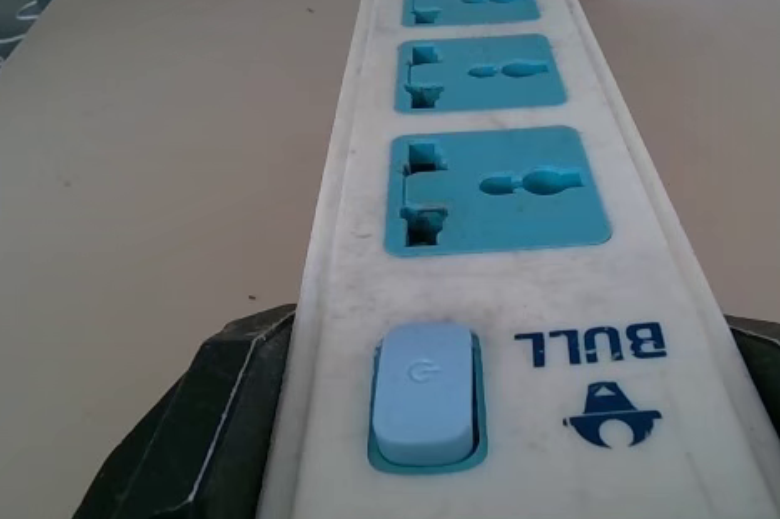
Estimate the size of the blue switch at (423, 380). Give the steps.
True size ≈ 1.7 cm
Opposite edges: (423, 322), (423, 466)
Apparent size = 466 − 322 = 144 px
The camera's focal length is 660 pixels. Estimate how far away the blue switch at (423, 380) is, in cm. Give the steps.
Distance from the camera = focal length × true size ÷ apparent size = 660 × 1.7 ÷ 144 = 7.8 cm
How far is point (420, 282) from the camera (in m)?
0.089
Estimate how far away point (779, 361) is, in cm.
7.3
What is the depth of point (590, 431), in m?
0.070
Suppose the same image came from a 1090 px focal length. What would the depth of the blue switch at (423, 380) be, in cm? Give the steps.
Distance from the camera = focal length × true size ÷ apparent size = 1090 × 1.7 ÷ 144 = 12.9 cm
